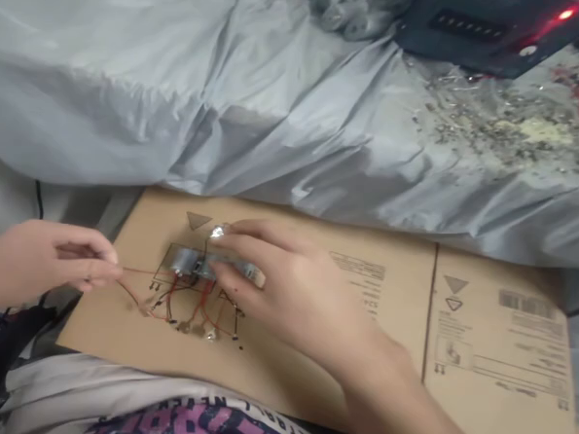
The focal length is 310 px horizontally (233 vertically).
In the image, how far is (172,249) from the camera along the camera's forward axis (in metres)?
0.314

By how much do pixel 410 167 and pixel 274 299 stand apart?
178 mm

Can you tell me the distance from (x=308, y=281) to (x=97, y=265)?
6.22 inches

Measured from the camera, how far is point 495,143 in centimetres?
33.2

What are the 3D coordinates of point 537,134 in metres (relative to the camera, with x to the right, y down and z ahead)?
(0.188, -0.085, 0.366)

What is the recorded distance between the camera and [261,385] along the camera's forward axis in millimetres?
283

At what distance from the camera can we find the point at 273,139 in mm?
267

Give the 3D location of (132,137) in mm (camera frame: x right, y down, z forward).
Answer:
(-126, -91, 243)

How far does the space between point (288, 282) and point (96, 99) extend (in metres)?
0.231

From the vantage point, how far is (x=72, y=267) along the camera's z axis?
0.639ft

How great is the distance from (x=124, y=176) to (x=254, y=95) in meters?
0.139

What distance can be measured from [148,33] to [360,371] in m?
0.361

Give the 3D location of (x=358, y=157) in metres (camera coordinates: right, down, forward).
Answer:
(0.048, -0.061, 0.291)

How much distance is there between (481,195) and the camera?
0.339 m

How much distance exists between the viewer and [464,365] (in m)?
0.393

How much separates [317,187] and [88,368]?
1.067 feet

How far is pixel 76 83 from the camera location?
0.688 ft

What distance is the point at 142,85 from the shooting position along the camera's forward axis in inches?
8.83
